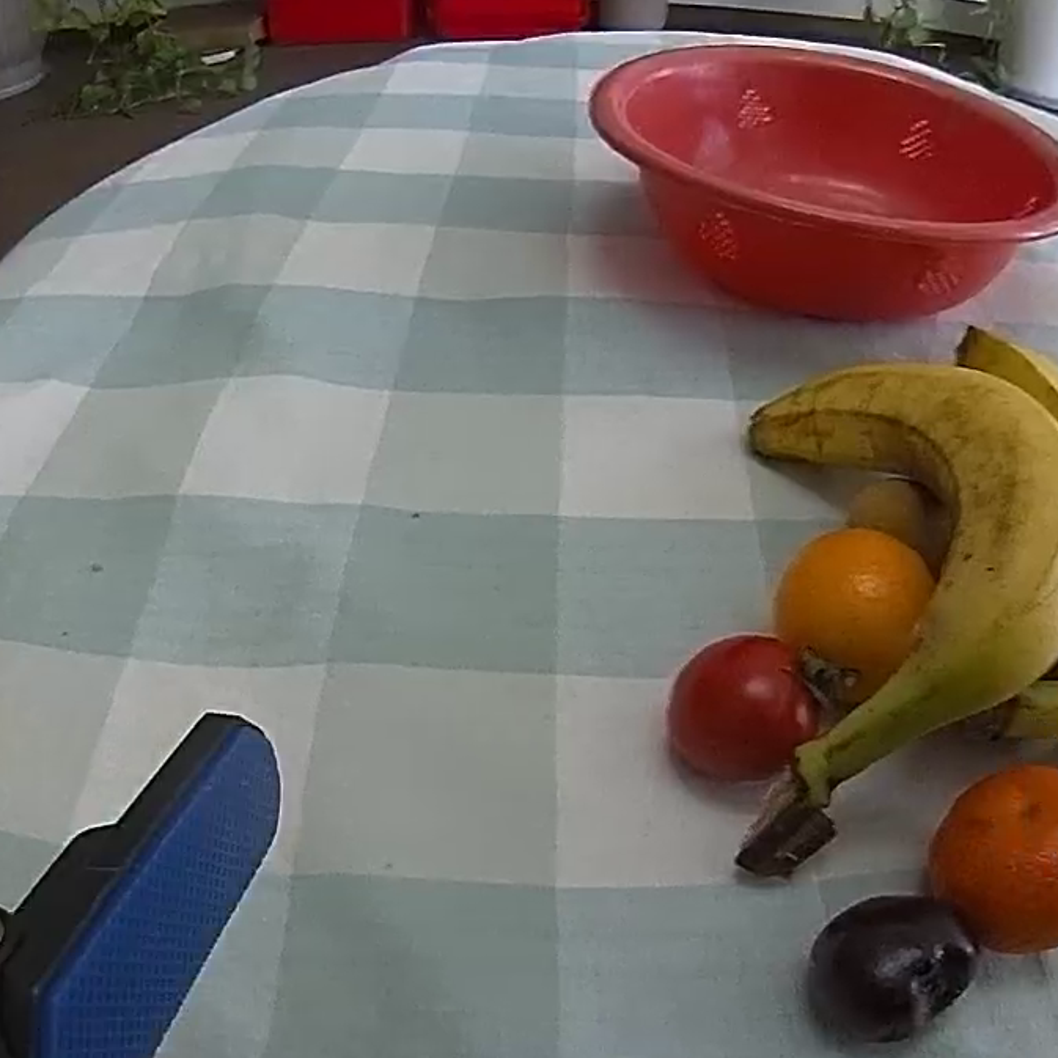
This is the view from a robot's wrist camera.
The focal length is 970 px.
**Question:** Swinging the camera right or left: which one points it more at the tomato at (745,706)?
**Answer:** Right.

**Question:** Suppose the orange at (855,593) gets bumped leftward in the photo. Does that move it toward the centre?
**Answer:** Yes.

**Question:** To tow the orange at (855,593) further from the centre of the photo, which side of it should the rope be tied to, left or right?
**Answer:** Right.

